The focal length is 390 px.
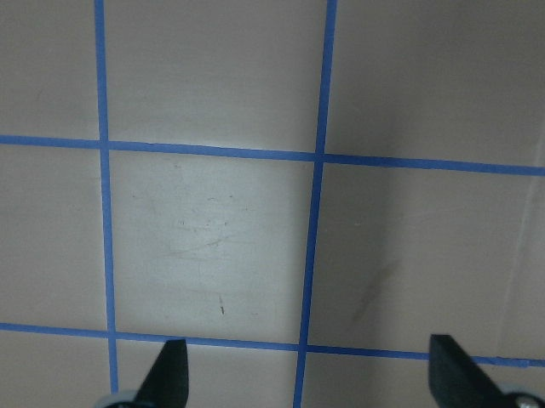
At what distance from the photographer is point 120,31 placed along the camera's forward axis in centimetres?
41.2

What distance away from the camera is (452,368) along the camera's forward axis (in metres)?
0.126

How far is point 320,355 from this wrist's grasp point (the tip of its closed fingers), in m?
0.363

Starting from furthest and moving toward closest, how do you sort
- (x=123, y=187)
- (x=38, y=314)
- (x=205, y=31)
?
(x=38, y=314) → (x=123, y=187) → (x=205, y=31)

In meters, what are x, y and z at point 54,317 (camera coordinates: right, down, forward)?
(-0.279, 0.143, 0.492)

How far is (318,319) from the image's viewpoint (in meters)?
0.483

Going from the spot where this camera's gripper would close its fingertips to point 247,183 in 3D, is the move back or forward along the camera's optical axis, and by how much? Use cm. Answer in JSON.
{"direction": "forward", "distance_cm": 28.6}

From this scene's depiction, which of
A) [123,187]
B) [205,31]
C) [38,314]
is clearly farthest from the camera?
[38,314]

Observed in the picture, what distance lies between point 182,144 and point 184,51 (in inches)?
3.87

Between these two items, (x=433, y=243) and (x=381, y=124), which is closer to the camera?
(x=381, y=124)

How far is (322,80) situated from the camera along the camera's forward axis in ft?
1.372

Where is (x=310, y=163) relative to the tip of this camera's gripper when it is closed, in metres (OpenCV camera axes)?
(0.026, -0.103, 0.279)

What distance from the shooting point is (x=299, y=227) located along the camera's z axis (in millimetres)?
457

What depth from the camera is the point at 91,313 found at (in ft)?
1.606

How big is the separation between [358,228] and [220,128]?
0.633 ft

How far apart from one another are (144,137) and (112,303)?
0.210 m

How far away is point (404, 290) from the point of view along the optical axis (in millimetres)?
472

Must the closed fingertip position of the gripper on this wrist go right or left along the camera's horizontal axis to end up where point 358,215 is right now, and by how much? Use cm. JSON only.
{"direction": "right", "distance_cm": 8.3}

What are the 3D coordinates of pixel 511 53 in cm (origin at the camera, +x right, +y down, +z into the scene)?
(24.4, -15.6, 40.7)

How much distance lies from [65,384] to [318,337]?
0.338 metres

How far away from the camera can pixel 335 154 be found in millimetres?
436

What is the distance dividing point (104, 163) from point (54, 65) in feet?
0.378

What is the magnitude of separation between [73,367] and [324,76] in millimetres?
478

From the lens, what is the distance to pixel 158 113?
431 millimetres

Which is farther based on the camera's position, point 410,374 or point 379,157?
point 410,374

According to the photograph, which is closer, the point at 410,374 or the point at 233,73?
the point at 233,73

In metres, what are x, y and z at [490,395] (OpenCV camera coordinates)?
(0.060, 0.054, 0.109)
